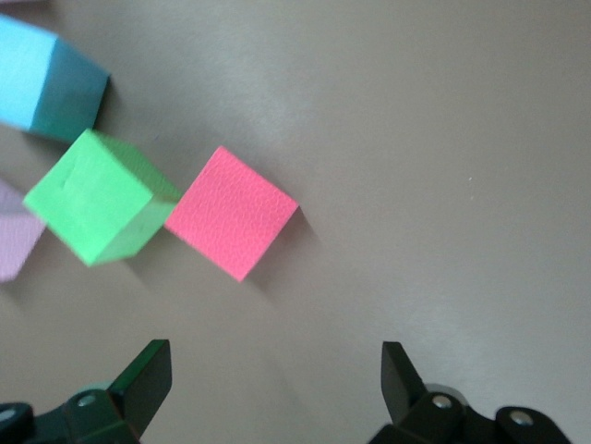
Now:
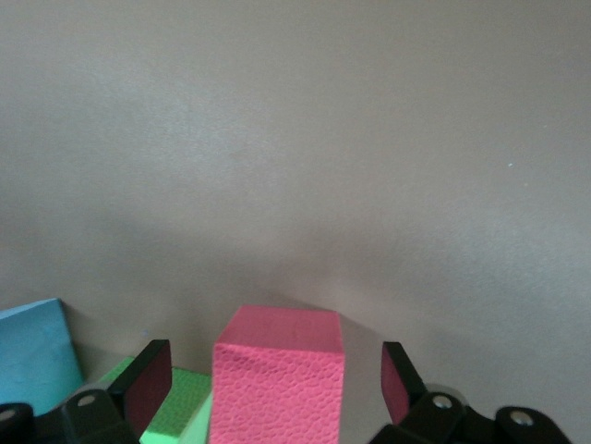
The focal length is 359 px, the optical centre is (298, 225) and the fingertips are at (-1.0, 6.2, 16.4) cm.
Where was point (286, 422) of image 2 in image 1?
[231, 225]
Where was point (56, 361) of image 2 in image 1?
[81, 114]
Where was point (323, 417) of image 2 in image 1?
[257, 236]
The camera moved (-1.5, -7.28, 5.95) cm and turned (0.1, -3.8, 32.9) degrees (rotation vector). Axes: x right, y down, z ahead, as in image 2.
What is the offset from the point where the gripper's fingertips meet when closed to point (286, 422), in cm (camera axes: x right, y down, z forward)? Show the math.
In image 1: (231, 225)
Lens distortion: small
Corrected for the turn = (231, 225) rotated by (-0.1, 3.8, -32.9) degrees = (265, 255)
Shift in y = 255 − 422 = -167 px
Pixels from centre = 255 − 225 = 30 px
Depth = (focal length × move down − pixels from centre × move ahead) ÷ shift = (359 × (-7.28) − 30 × 5.95) ÷ (-167) = (-2613.52 − 178.5) ÷ (-167) = -2792.02 ÷ (-167) = 16.7 cm
Right of the camera = (x − centre x) × depth ÷ focal length = (286 − 298) × 16.7 ÷ 359 = -0.6 cm
Down from the camera = (y − centre y) × depth ÷ focal length = (422 − 225) × 16.7 ÷ 359 = 9.2 cm
From the fingertips = (right, down, depth) − fingertips = (-0.6, 9.2, 16.7) − (-1.0, 6.2, 16.4) = (0.4, 3.0, 0.3) cm
Between the fingers? no
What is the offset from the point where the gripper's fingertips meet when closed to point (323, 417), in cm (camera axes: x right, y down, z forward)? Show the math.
In image 1: (257, 236)
Lens distortion: small
Corrected for the turn = (257, 236) rotated by (-0.1, 3.8, -32.9) degrees = (292, 250)
Shift in y = 250 − 417 = -167 px
Pixels from centre = 250 − 225 = 25 px
Depth = (focal length × move down − pixels from centre × move ahead) ÷ shift = (359 × (-7.28) − 25 × 5.95) ÷ (-167) = (-2613.52 − 148.75) ÷ (-167) = -2762.27 ÷ (-167) = 16.5 cm
Right of the camera = (x − centre x) × depth ÷ focal length = (323 − 298) × 16.5 ÷ 359 = 1.1 cm
Down from the camera = (y − centre y) × depth ÷ focal length = (417 − 225) × 16.5 ÷ 359 = 8.8 cm
From the fingertips = (right, down, depth) − fingertips = (1.1, 8.8, 16.5) − (-1.0, 6.2, 16.4) = (2.1, 2.6, 0.1) cm
Between the fingers? no
